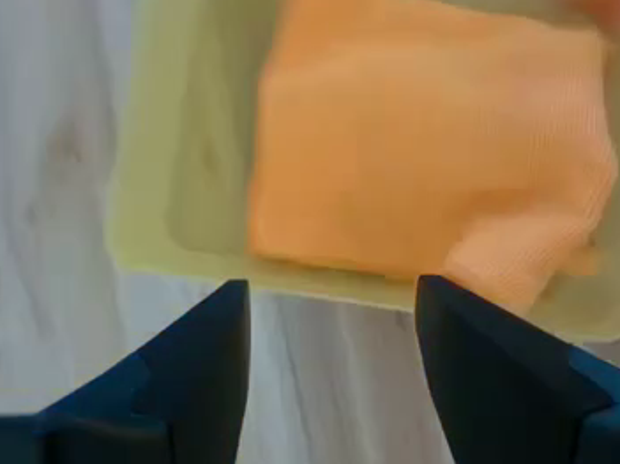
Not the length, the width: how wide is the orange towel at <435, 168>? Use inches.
About 7.1 inches.
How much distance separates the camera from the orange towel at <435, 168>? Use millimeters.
About 290 millimeters.
